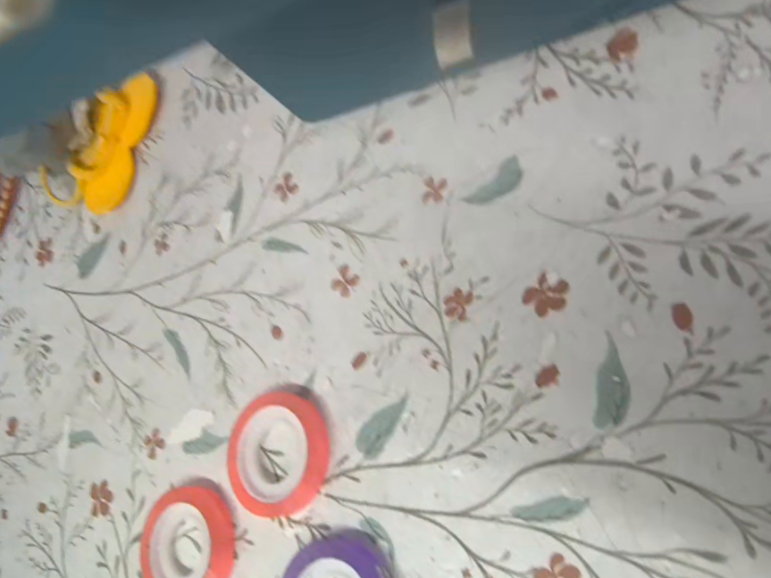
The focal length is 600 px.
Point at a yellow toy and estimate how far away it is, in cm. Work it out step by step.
Pixel: (123, 112)
Endpoints: (67, 205), (156, 84)
Apparent span = sqrt((156 - 67)^2 + (205 - 84)^2) = 150 px
Actual span: about 9.1 cm
Distance from the camera = focal length * actual span / apparent span = 600 * 9.1 / 150 = 36.4 cm
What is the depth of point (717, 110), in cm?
21.2
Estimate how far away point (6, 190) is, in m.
0.419
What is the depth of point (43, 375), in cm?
37.1
